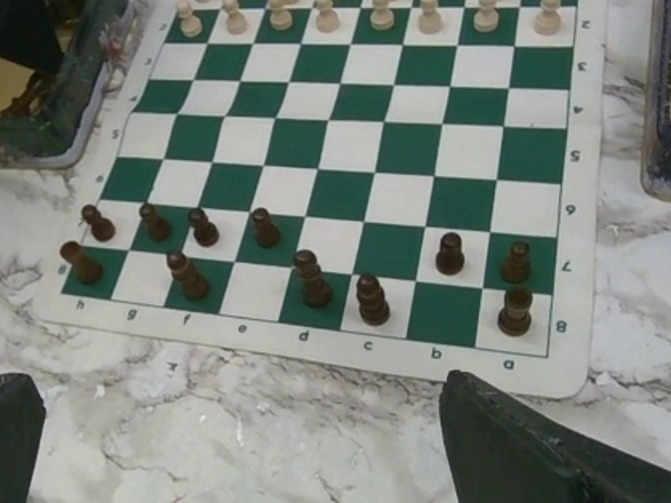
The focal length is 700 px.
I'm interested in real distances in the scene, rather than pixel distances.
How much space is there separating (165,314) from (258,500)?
128 mm

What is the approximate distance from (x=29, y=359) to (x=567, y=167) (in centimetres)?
34.8

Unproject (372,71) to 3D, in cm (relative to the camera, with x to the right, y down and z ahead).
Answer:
(2.4, -12.4, 49.5)

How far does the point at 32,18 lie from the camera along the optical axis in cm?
48.4

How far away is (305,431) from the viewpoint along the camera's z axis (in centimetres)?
37.0

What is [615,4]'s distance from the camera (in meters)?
0.497

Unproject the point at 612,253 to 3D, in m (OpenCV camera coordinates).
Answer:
(0.151, 0.002, 0.402)

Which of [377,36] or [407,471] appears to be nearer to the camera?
[407,471]

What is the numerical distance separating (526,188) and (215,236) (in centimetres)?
19.0

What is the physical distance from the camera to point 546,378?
14.50 inches

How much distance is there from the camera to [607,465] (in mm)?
94

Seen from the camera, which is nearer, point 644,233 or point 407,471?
point 407,471

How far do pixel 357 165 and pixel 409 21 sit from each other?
0.130 m

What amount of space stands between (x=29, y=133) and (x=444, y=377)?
312 millimetres

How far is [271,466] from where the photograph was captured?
36.3 centimetres

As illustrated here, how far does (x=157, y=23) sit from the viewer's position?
55.6 centimetres

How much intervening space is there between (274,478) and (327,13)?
1.078 feet

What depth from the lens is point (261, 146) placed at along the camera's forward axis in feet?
1.554

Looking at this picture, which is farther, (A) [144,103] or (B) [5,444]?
(A) [144,103]

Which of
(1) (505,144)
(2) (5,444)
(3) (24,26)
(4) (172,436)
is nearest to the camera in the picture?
(2) (5,444)

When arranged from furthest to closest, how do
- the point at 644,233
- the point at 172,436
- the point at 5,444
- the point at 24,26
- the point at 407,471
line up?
the point at 24,26 > the point at 644,233 > the point at 172,436 > the point at 407,471 > the point at 5,444

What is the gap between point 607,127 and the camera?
0.446 metres

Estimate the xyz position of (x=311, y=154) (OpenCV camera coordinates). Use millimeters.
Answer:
(-17, -63, 464)
